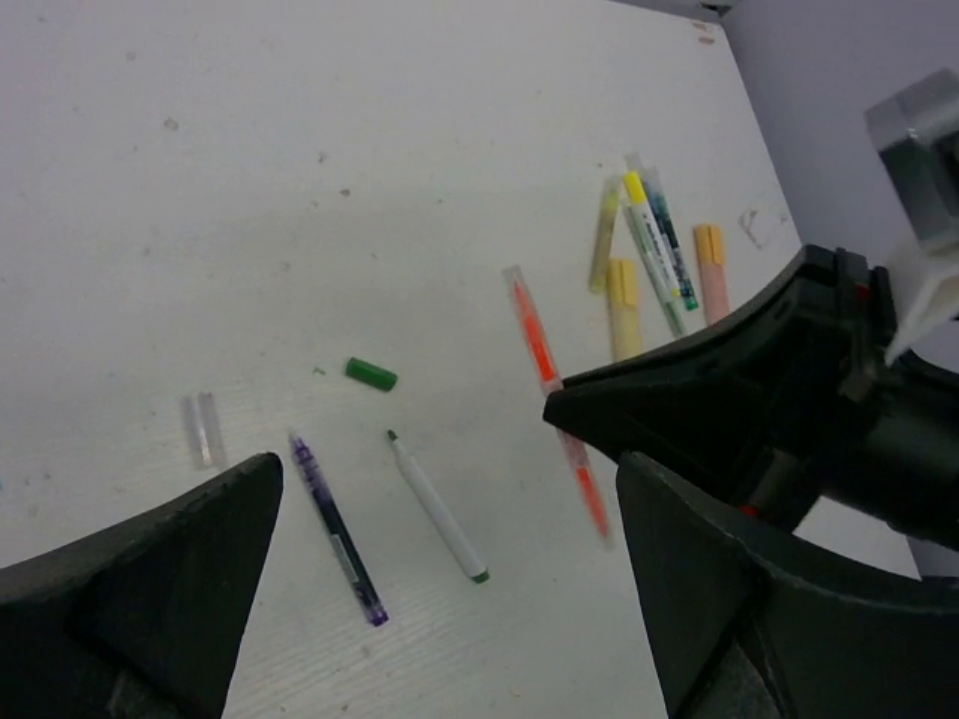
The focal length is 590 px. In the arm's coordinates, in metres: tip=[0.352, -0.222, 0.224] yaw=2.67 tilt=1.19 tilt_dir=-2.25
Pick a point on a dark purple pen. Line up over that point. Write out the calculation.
Dark purple pen: pixel (345, 550)
Going straight down, the gripper lands at: (290, 503)
Gap right in the image ≈ 0.031 m
Gap up in the image ≈ -0.026 m
Image right, in the arm's axes = (cos(yaw), sin(yaw)) = (cos(2.67), sin(2.67)) = (-0.891, 0.454)
Image up, in the arm's axes = (-sin(yaw), cos(yaw)) = (-0.454, -0.891)
Move = gap right × image right + gap up × image up = 0.031 × (-0.891, 0.454) + (-0.026) × (-0.454, -0.891) = (-0.016, 0.037) m
New position = tip + move = (0.352, -0.222) + (-0.016, 0.037) = (0.336, -0.185) m
Length of the move = √((-0.016)² + 0.037²) = 0.040 m
Lined up before moving (within 0.02 m)? 0.040 ≥ 0.02, so no
